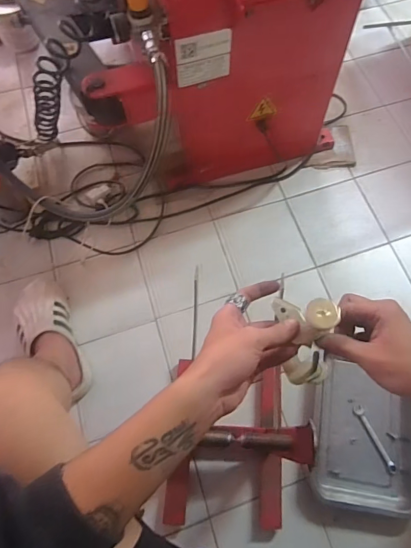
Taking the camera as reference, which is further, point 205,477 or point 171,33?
point 205,477

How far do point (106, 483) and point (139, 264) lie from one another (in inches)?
27.92

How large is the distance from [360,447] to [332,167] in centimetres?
71.4

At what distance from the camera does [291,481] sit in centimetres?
85.9

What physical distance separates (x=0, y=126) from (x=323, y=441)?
1.24 metres

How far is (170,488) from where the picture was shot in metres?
0.85

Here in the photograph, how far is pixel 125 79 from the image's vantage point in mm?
755

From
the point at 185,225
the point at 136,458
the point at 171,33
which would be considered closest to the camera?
the point at 136,458

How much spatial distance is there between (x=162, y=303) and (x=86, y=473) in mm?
649

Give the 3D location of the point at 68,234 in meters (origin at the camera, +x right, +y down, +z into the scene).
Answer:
(-0.347, -0.102, 1.050)

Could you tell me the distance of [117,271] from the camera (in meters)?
1.02

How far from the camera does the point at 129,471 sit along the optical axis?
1.148ft

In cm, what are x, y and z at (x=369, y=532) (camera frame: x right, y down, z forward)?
(32.7, 50.9, 83.3)

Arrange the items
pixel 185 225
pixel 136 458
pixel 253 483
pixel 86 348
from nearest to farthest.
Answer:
1. pixel 136 458
2. pixel 253 483
3. pixel 86 348
4. pixel 185 225

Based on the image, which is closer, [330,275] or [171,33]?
[171,33]

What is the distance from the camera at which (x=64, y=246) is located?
1032 millimetres

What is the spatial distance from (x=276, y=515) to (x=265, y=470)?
77 mm

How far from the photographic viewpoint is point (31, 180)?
44.78 inches

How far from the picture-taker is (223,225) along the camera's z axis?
1068 millimetres

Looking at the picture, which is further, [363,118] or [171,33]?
[363,118]

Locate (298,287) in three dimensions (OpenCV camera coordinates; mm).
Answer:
(231, 31, 1004)

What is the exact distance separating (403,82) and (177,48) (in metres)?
0.93

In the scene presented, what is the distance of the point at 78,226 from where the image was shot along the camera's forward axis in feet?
3.42
